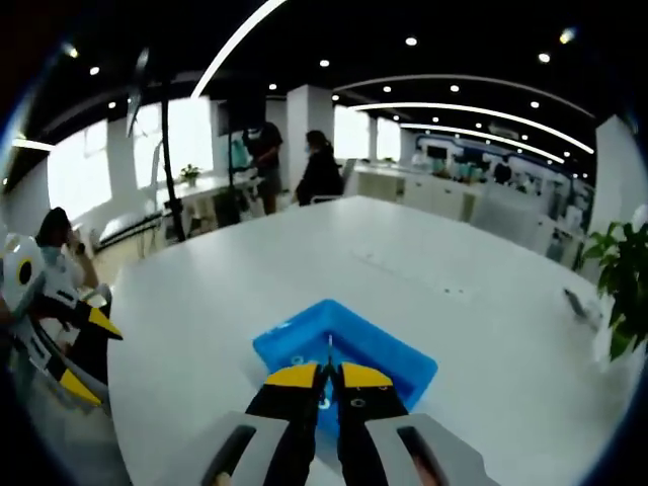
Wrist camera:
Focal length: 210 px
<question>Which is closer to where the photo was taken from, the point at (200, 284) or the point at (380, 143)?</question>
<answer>The point at (200, 284)</answer>
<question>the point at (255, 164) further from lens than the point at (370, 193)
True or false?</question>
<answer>False</answer>
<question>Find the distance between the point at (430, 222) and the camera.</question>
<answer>2.5 ft</answer>
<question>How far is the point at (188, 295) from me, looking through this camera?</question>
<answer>1.2 ft</answer>
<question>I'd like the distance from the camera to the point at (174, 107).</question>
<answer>8.1 ft</answer>
